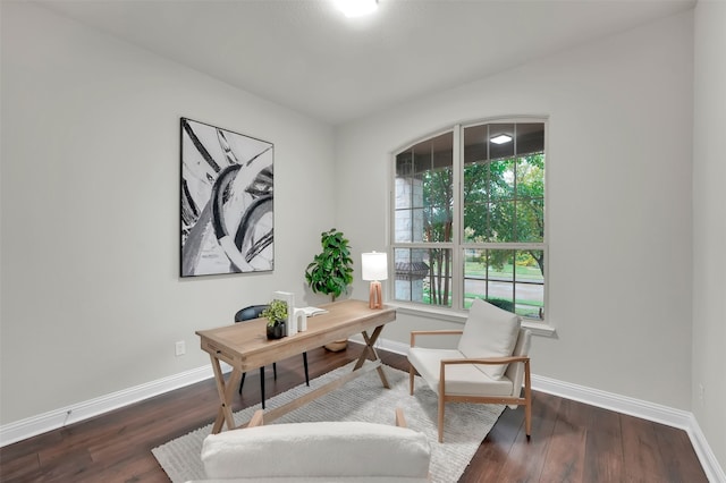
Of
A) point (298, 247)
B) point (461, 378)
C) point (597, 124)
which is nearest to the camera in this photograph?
point (461, 378)

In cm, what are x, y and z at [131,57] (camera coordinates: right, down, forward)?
(-193, -153, 273)

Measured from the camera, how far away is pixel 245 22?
246cm

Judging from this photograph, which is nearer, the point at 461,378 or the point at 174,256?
the point at 461,378

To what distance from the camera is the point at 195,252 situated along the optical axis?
3.14 meters

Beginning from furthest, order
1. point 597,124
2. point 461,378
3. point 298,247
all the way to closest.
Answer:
point 298,247 > point 597,124 > point 461,378

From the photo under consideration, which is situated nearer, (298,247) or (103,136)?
(103,136)

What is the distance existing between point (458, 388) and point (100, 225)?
296 cm

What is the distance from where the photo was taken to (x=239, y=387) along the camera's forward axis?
2998mm

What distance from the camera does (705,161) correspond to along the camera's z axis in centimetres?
213

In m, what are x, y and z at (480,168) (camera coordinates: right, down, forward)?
(1.22, -0.76, 3.42)

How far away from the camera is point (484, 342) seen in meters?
2.50

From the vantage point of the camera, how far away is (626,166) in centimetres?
260

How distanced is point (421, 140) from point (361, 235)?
140cm

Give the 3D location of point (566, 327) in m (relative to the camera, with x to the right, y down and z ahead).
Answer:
(1.78, 0.75, 2.87)

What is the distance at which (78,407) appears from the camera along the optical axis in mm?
2455

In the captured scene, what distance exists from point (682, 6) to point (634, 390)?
2836mm

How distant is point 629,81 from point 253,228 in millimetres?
3626

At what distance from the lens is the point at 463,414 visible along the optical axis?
8.22ft

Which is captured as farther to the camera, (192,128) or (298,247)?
(298,247)

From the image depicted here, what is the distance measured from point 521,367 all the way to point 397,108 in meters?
3.10

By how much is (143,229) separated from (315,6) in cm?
225

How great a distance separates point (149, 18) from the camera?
95.7 inches
